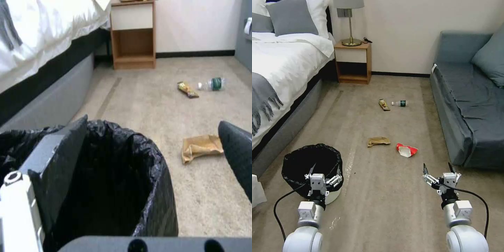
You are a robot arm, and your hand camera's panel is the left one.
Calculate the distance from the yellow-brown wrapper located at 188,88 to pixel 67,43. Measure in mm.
780 mm
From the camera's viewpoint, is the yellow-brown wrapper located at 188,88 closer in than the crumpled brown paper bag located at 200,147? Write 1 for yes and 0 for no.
0
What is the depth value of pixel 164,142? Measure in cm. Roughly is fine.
76 cm
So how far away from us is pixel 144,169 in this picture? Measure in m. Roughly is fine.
0.30 m
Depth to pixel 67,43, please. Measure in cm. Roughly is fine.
87 cm
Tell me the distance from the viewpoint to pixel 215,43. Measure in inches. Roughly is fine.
66 in
